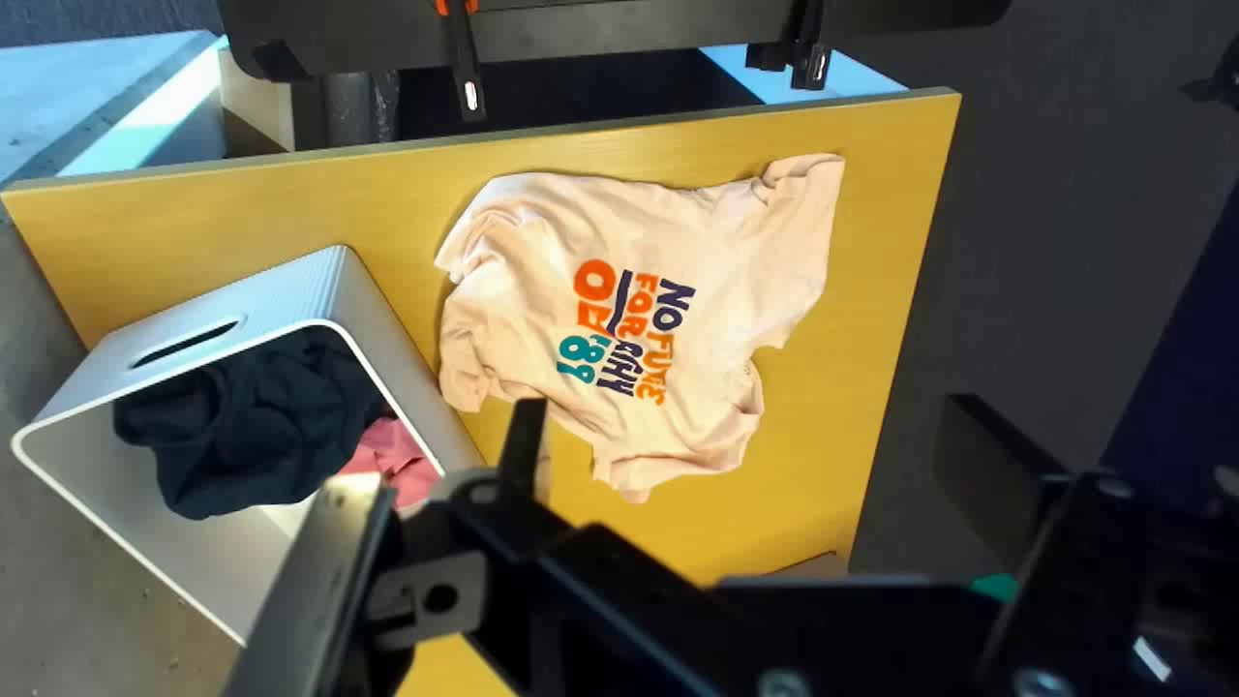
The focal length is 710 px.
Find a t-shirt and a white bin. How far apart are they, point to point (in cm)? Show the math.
T-shirt: at (630, 282), depth ≈ 77.1 cm
White bin: at (217, 555), depth ≈ 77.1 cm
Difference in the image plane ≈ 53.7 cm
Depth difference = 77.1 - 77.1 = 0.0 cm
Total distance = √(difference in the image plane² + depth difference²) = √(53.7² + 0.0²) = 53.7 cm
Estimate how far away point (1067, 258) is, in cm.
197.0
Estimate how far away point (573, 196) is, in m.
0.705
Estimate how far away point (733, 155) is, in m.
0.720
